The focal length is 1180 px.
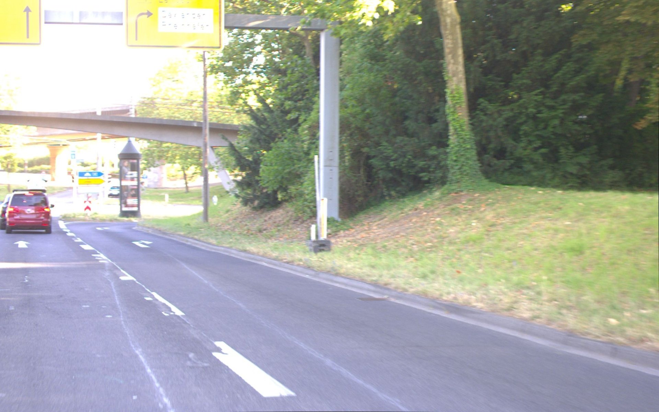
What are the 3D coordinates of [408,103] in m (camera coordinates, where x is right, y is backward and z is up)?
(2.33, -33.77, 2.80)

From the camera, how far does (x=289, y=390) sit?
9092 millimetres

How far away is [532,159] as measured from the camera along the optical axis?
31621 mm

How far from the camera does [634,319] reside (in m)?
12.7

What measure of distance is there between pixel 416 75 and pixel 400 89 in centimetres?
488

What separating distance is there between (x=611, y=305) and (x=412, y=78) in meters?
17.9

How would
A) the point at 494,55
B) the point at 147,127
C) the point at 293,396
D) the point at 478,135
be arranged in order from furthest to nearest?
the point at 147,127 → the point at 494,55 → the point at 478,135 → the point at 293,396

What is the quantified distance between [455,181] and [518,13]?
4.82 meters

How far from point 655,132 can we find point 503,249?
1618cm

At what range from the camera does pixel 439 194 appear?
3150 centimetres

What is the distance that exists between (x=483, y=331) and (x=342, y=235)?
17058mm

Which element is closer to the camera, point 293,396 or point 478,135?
point 293,396

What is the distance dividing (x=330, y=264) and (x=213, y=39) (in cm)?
966

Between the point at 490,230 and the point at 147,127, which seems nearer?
the point at 490,230

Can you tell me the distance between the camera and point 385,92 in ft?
111

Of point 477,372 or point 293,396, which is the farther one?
point 477,372

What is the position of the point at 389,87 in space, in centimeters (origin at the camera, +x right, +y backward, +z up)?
(177, -3365, 326)

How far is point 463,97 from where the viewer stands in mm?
28859

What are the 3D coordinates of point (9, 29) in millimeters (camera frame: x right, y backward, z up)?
(-7837, -29023, 4236)

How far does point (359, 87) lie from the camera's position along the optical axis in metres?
34.5

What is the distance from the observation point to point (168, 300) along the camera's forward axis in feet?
55.1

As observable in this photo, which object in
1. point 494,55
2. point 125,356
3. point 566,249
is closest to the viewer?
point 125,356

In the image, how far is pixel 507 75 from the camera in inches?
1284
